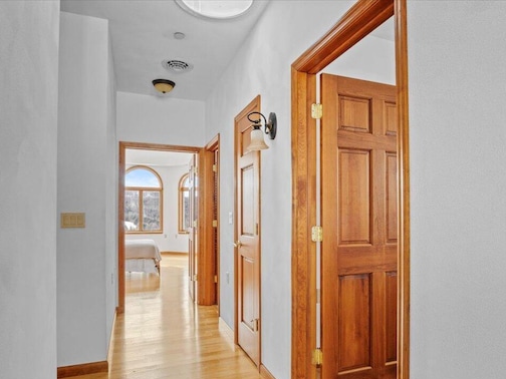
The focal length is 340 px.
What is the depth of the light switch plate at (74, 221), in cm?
269.5
